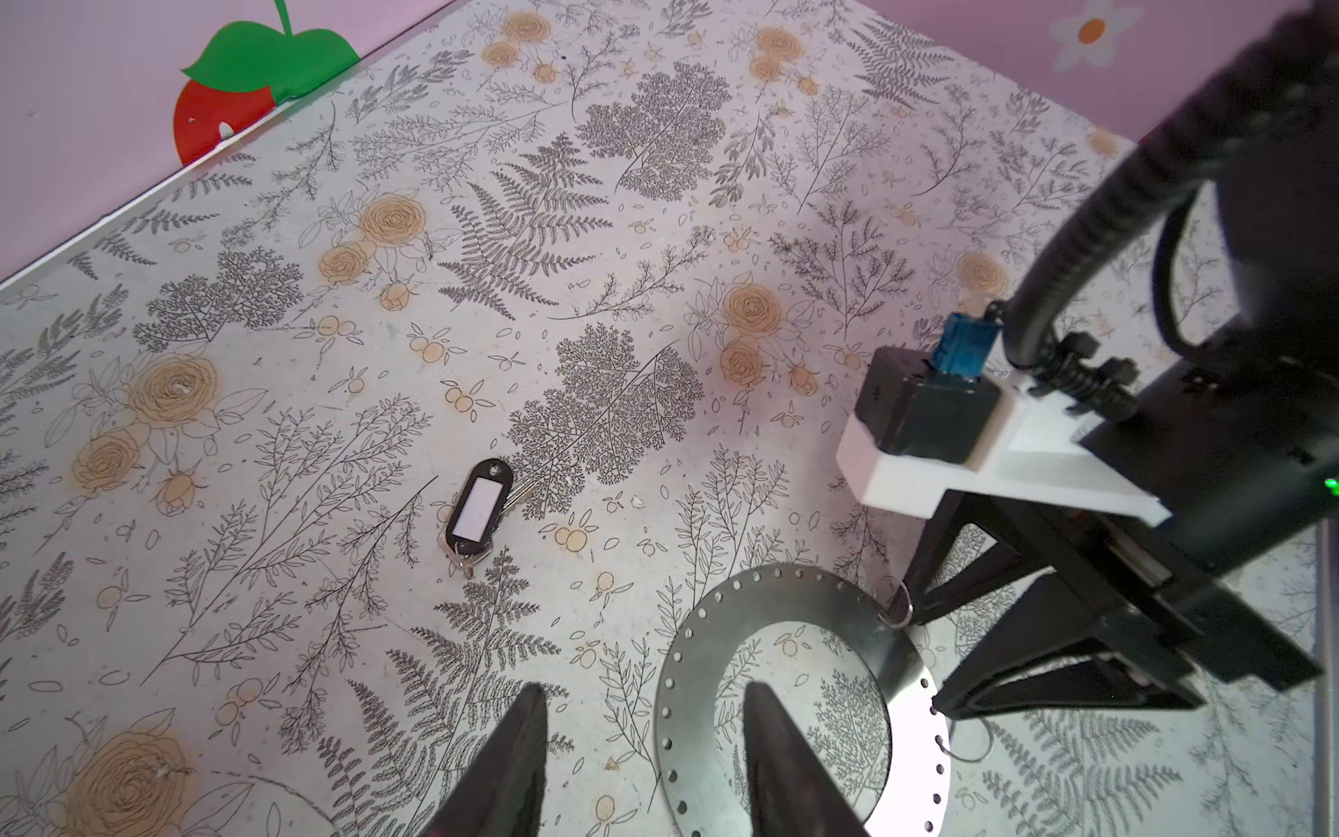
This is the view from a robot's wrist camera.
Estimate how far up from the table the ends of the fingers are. About 5.4 in
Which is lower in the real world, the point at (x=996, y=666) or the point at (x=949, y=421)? The point at (x=996, y=666)
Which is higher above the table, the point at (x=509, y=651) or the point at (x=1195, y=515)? The point at (x=1195, y=515)
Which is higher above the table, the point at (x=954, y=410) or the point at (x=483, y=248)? The point at (x=954, y=410)
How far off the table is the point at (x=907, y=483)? About 4.2 in
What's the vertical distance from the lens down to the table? About 9.6 in
